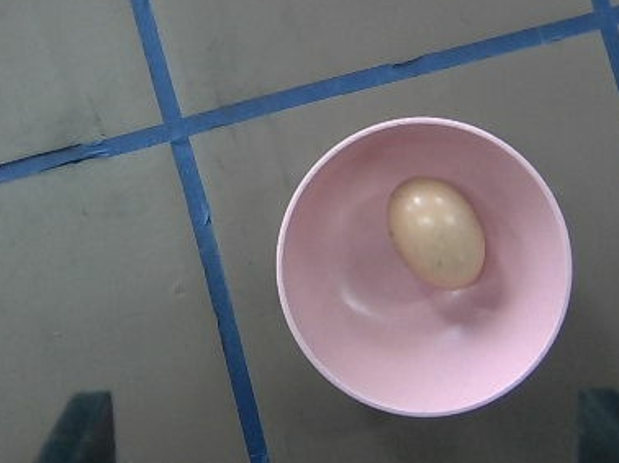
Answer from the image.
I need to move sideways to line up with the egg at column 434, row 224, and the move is 62 mm to the right.
